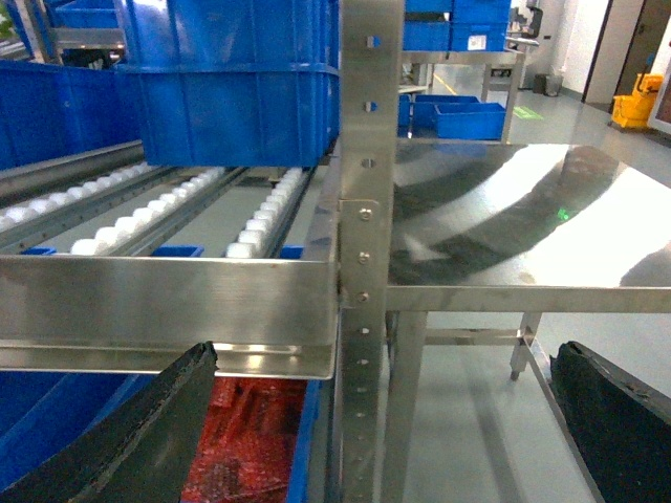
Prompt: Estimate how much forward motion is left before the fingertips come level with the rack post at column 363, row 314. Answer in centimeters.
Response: 29.7 cm ahead.

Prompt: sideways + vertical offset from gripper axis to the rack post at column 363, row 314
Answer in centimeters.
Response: Go 0.9 cm right and 21.6 cm down.

